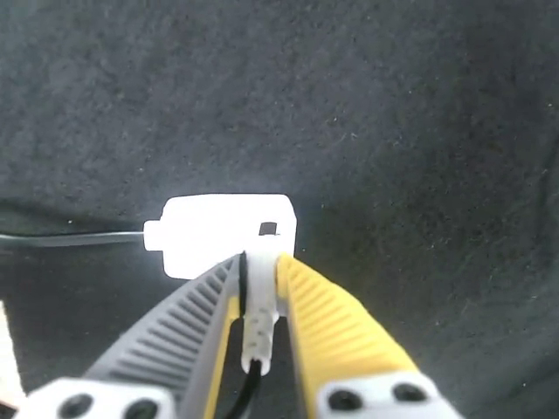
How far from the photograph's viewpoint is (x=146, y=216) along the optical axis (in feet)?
0.525

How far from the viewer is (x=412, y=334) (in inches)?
8.32

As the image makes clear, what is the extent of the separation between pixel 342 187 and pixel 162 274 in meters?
0.086

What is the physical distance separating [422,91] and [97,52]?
0.121m

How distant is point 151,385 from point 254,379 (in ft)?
0.163

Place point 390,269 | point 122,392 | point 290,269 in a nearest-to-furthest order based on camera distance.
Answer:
point 122,392, point 290,269, point 390,269

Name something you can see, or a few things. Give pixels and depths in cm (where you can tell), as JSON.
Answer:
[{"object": "white outlet socket", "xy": [213, 232]}, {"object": "white two-prong plug", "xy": [257, 327], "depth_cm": 12.5}, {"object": "black desk", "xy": [393, 105], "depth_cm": 15.8}]

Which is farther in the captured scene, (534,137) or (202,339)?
(534,137)

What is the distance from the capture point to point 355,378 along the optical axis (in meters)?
0.079

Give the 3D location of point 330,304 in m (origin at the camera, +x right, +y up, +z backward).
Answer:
(0.016, -0.027, -0.107)

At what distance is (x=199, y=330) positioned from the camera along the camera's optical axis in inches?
3.68

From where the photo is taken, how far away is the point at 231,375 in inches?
7.79

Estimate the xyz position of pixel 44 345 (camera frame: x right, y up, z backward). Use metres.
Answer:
(-0.099, -0.062, -0.176)

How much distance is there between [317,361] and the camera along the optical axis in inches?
3.38

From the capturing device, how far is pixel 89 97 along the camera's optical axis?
0.457 ft

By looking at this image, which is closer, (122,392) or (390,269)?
(122,392)

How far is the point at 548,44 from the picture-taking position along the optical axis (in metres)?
0.158

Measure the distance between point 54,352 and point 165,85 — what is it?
0.129 metres
